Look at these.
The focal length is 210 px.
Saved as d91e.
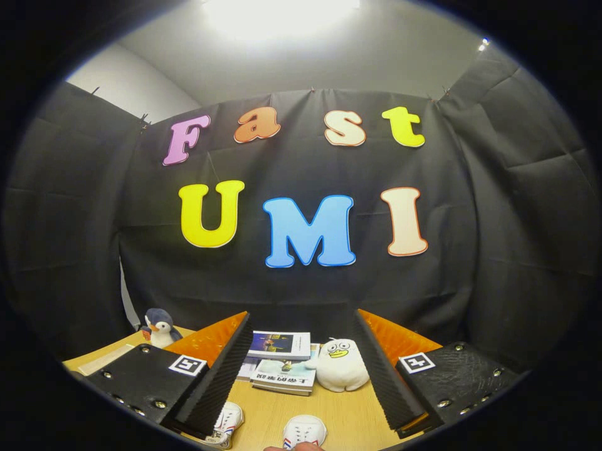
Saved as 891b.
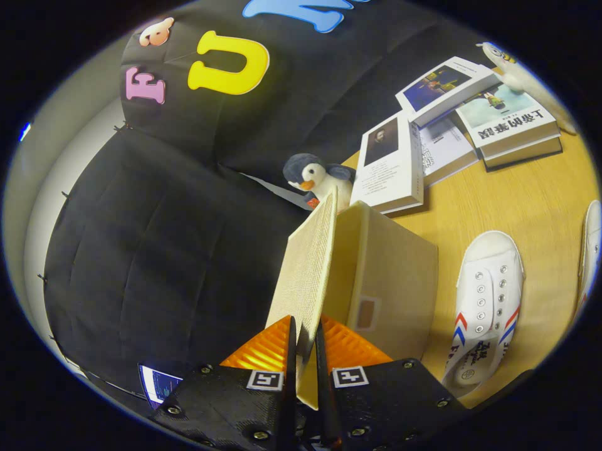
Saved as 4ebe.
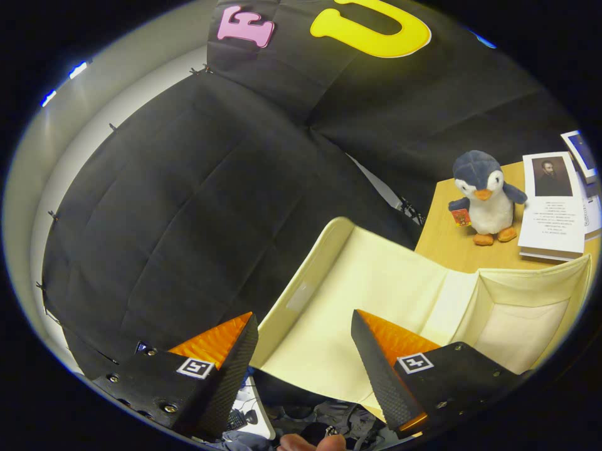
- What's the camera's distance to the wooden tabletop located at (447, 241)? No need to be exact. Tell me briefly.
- Approximately 45 centimetres.
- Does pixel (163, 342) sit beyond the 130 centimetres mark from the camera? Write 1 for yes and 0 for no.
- 0
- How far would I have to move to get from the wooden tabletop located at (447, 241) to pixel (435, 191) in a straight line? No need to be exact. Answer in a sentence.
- They're about 28 centimetres apart.
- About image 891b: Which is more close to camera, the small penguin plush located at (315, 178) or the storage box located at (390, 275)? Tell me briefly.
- Looks like the storage box.
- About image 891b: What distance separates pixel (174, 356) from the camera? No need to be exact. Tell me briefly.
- Approximately 65 centimetres.
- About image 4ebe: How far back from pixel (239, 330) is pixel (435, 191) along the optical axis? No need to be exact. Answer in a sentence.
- It's 52 centimetres farther away.
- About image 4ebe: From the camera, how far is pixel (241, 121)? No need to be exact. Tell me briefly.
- Around 74 centimetres.
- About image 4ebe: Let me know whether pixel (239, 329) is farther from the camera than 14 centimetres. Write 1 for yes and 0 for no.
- 0
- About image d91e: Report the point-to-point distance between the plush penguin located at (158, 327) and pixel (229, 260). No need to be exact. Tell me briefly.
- Roughly 42 centimetres in a straight line.
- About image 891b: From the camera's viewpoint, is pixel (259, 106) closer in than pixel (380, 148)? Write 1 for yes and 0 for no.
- 0
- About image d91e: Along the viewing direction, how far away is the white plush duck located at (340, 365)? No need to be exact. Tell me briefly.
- Maybe 36 centimetres.
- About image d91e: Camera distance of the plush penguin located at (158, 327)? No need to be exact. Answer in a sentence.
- The depth is 46 centimetres.
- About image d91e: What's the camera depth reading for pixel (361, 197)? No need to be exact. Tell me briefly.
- Roughly 75 centimetres from the viewpoint.
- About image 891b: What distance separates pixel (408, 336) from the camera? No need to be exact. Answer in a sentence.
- Pixel (408, 336) sits about 18 centimetres away.
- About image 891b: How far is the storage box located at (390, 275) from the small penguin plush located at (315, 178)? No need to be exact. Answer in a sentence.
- That's roughly 33 centimetres.
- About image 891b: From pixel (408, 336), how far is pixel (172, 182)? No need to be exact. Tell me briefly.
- Just about 113 centimetres.
